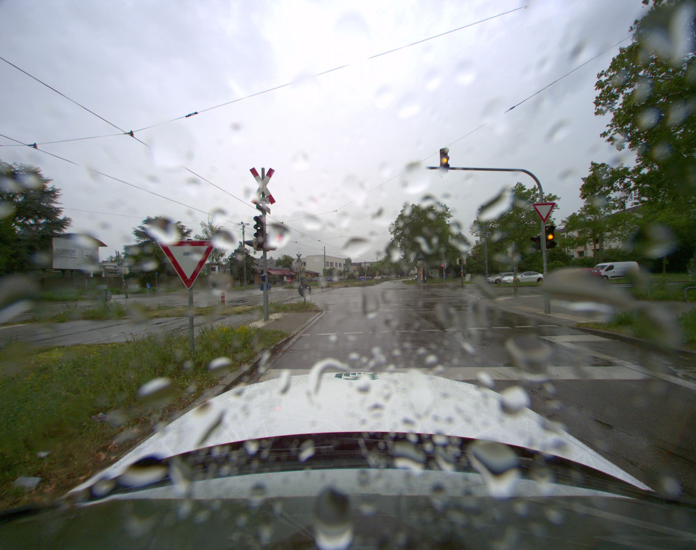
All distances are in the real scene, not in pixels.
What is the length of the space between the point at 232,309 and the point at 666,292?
18829mm

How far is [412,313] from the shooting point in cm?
1018

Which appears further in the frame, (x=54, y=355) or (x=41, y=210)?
(x=41, y=210)

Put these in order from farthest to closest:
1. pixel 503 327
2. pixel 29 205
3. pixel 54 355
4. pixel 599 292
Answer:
pixel 29 205
pixel 599 292
pixel 503 327
pixel 54 355

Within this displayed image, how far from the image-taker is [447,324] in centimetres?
777

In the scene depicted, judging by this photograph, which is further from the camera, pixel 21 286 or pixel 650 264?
pixel 650 264

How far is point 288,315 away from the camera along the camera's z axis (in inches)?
388

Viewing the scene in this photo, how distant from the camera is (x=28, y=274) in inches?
1383

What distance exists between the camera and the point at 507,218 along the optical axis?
38.3m

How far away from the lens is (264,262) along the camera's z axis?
8.98 m

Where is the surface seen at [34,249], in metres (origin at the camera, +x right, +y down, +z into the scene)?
(-50.07, -3.77, 40.92)

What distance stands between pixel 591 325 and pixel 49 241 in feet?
200

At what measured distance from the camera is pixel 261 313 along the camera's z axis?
10.4 meters

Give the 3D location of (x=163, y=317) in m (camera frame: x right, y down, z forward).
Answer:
(-7.64, 1.76, 10.51)

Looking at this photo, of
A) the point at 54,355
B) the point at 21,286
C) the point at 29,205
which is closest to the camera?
the point at 54,355

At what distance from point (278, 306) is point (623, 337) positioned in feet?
36.3

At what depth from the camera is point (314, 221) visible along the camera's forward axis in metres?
9.52

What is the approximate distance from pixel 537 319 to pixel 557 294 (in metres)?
9.03

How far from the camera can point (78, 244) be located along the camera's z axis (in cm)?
4330

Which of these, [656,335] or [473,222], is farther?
[473,222]

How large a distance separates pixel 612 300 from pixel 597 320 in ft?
19.1

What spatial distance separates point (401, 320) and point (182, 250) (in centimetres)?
652

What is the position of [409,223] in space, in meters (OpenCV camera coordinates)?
(11.37, -9.94, 52.32)
